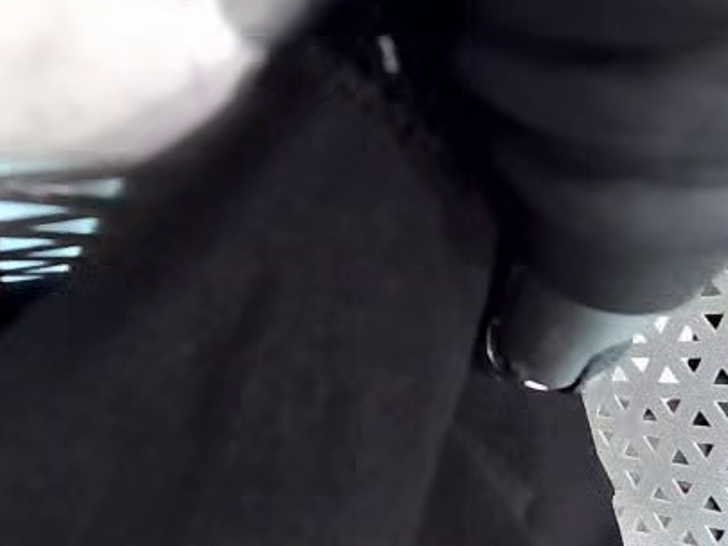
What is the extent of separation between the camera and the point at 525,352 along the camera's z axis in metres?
0.08

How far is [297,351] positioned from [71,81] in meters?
0.05

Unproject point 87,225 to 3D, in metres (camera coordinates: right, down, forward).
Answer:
(-0.044, -0.008, 0.086)

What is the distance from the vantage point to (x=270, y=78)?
82 millimetres

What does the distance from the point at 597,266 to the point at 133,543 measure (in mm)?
63

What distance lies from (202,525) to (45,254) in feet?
0.18

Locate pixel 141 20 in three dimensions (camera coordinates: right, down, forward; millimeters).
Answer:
(-31, -35, 74)

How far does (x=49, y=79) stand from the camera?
74 millimetres

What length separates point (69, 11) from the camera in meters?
0.07

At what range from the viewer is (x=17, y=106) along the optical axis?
7.2 cm

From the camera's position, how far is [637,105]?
6.1 centimetres

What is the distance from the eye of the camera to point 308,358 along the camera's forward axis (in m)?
0.07

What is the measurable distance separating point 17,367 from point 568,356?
0.07m

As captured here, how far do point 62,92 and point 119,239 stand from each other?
0.073 feet

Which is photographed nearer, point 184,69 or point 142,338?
point 142,338

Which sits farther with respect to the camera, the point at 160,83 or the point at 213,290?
the point at 160,83

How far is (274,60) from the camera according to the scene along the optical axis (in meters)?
0.08

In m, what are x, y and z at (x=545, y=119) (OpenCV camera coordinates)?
(0.023, -0.019, 0.067)

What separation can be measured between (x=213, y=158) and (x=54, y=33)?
2.7cm

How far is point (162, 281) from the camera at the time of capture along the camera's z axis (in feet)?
0.21

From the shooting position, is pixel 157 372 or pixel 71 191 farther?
pixel 71 191
